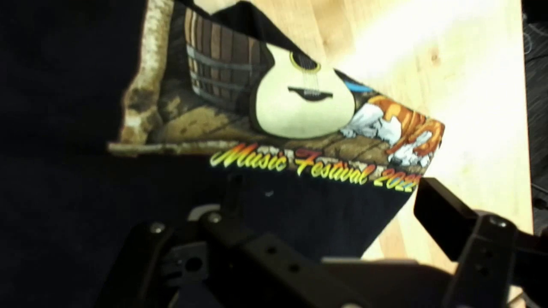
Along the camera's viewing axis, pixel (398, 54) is 26 centimetres out.
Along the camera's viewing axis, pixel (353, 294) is 7 centimetres out.
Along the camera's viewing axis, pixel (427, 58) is 27 centimetres out.
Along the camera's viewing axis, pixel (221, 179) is 18 centimetres out.
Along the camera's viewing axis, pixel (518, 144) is 34 centimetres out.
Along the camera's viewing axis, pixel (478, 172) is 33 centimetres out.
